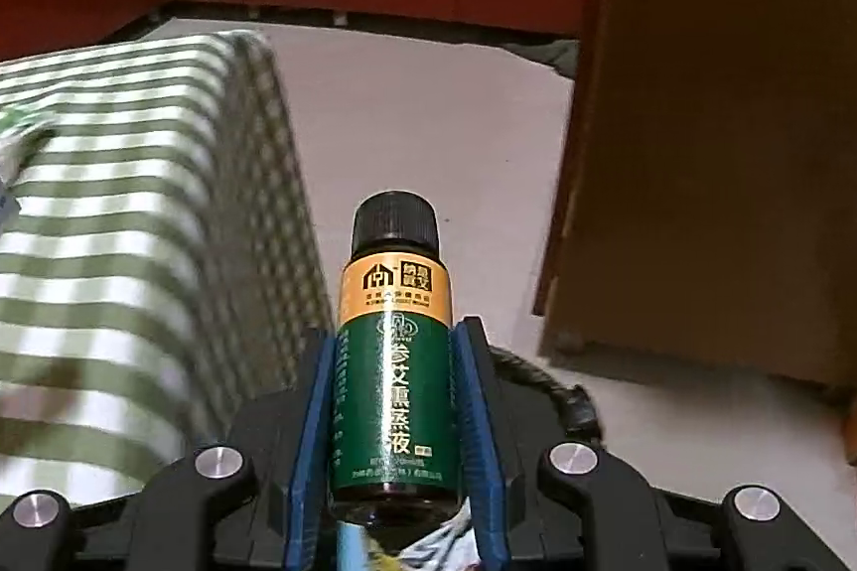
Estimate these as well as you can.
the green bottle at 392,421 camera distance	9.8 centimeters
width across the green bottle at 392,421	2.1 centimeters
